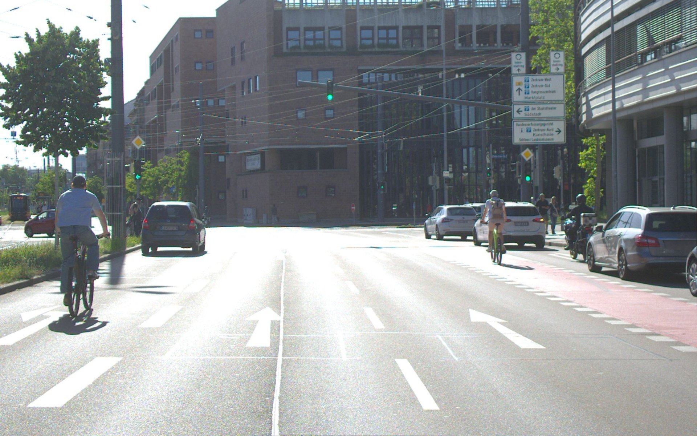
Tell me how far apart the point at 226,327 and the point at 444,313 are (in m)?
3.59

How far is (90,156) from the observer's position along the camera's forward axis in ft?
106

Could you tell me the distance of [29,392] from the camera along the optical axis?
1006 centimetres

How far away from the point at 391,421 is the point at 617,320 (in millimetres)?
8630

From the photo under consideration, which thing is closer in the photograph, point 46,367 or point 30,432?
point 30,432

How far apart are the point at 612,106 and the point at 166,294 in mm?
35046

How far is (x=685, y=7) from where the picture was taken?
37184mm

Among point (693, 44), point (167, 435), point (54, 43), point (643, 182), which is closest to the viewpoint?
point (167, 435)

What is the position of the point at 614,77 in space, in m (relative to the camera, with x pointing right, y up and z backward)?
(9.95, 5.02, -46.18)

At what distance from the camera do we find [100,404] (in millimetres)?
9403

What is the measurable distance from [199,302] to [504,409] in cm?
999

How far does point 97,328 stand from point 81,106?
17.9 m

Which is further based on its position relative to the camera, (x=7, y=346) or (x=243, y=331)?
(x=243, y=331)

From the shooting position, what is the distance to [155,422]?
8.69 metres

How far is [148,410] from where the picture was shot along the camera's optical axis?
916 centimetres

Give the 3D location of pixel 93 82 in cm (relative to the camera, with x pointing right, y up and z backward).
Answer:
(-641, 330, -3154)

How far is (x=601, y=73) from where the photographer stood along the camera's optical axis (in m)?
48.8

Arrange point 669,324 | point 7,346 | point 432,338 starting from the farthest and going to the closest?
point 669,324 > point 432,338 > point 7,346

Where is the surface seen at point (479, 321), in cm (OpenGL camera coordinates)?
(175, -141, -1640)

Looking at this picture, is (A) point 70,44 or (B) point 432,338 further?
(A) point 70,44

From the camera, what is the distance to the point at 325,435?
8312mm

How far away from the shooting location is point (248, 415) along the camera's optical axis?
905 centimetres

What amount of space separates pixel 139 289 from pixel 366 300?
4.13 metres
